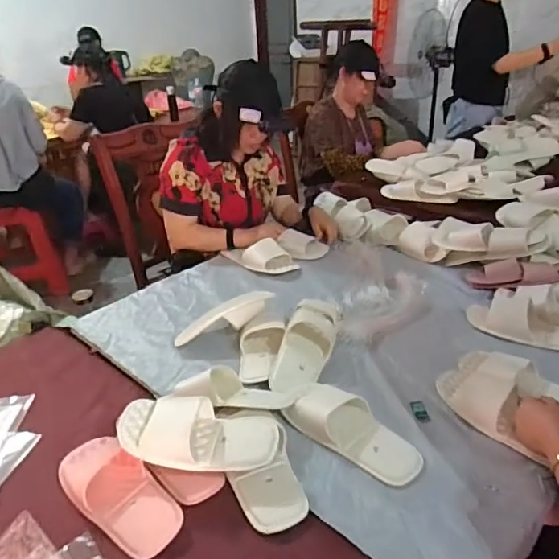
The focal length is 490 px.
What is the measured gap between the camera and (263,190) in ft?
4.711

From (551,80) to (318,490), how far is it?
173.5 centimetres

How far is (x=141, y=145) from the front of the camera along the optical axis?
1.592 m

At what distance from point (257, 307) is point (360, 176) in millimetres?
713

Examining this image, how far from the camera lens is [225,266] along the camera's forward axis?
126.7 centimetres

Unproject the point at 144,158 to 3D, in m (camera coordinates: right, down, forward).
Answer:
(-0.438, -0.397, 1.612)

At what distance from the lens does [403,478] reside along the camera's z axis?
27.08 inches

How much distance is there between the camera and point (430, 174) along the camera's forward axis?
4.530 ft

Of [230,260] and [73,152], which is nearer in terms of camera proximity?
[230,260]

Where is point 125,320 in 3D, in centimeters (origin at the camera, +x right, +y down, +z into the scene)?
(-33.4, 8.9, 108.9)

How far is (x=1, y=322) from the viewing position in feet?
3.547

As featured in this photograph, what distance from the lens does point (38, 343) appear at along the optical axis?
3.426ft

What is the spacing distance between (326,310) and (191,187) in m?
0.537

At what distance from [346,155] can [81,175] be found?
1.527 meters

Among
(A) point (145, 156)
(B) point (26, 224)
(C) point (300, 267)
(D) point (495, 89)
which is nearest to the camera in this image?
(C) point (300, 267)

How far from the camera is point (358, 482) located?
0.699 meters

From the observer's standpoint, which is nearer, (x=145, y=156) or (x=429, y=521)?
(x=429, y=521)

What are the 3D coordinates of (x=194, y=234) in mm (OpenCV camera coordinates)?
(-227, -122, 1321)

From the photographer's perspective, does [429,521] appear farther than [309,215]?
No

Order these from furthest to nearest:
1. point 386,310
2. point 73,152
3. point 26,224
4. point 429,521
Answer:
point 73,152
point 26,224
point 386,310
point 429,521

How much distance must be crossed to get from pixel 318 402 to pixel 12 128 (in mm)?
1833

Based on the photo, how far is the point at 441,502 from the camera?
2.157 ft

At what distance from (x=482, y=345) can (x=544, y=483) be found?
0.946ft
